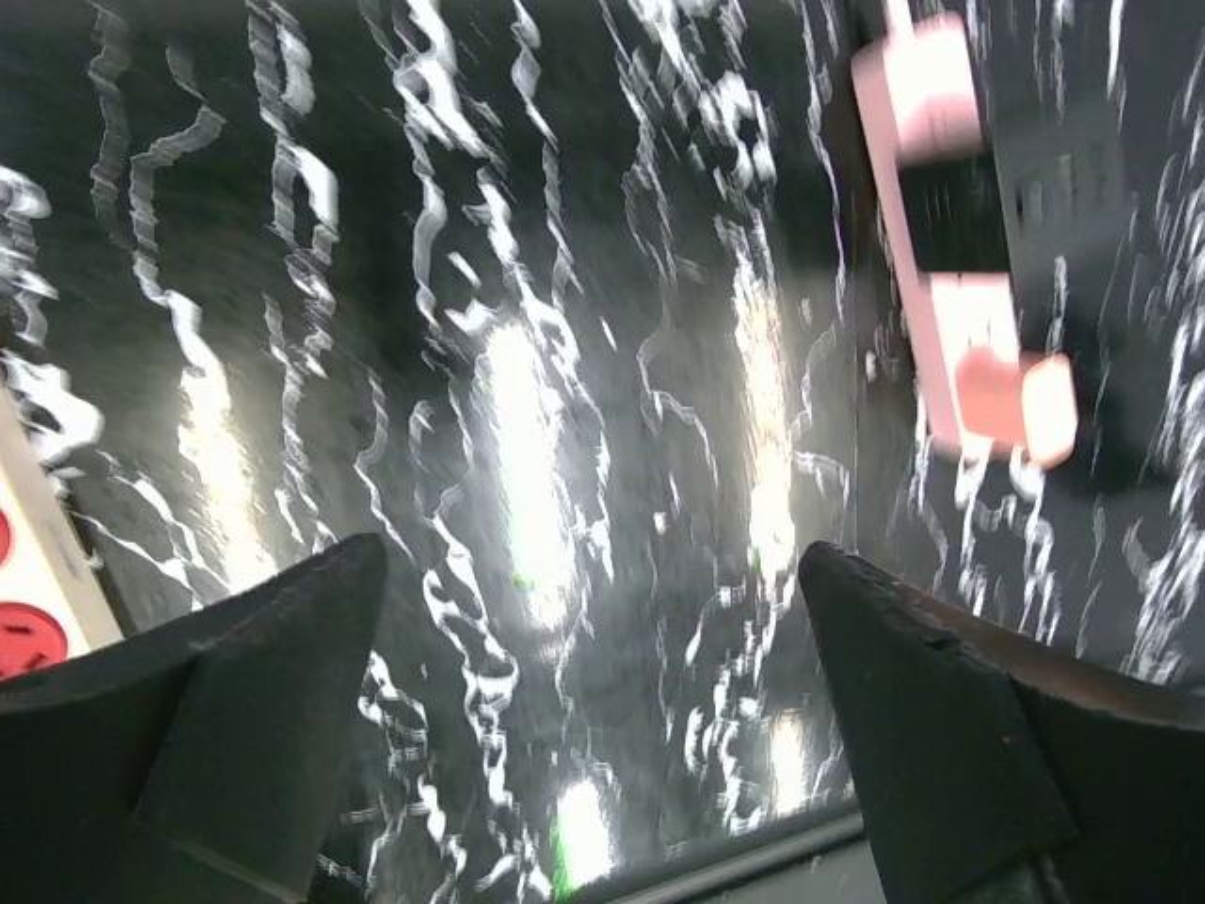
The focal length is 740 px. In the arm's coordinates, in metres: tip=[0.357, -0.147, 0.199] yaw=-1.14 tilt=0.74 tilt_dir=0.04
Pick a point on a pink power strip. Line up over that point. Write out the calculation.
Pink power strip: pixel (998, 400)
Where the gripper would land: (461, 425)
Offset right in the image ~ 0.239 m
Offset up in the image ~ 0.011 m
Image right, in the arm's axes = (cos(yaw), sin(yaw)) = (cos(-1.14), sin(-1.14)) = (0.418, -0.909)
Image up, in the arm's axes = (-sin(yaw), cos(yaw)) = (0.909, 0.418)
Move = offset right * image right + offset up * image up = 0.239 * (0.418, -0.909) + 0.011 * (0.909, 0.418) = (0.110, -0.213) m
Goal = tip + move = (0.357, -0.147) + (0.110, -0.213) = (0.467, -0.360) m
Distance to move = sqrt(0.110**2 + (-0.213)**2) = 0.240 m
Lined up to begin with (within 0.02 m)? 0.240 >= 0.02, so no
